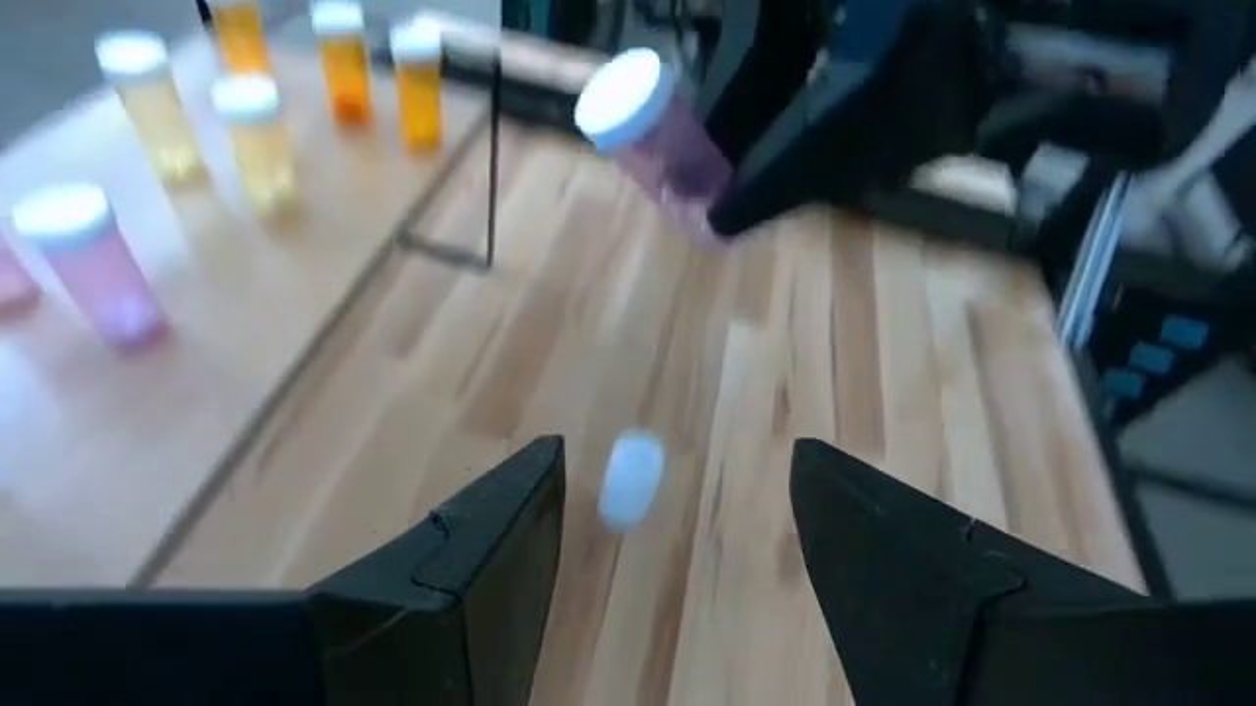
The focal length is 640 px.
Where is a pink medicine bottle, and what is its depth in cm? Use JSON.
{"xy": [63, 214], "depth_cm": 21.6}
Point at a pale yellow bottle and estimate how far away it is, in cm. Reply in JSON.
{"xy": [132, 57], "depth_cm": 28.2}
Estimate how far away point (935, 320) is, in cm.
58.1
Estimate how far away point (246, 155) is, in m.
0.30
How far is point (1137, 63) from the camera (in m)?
0.16
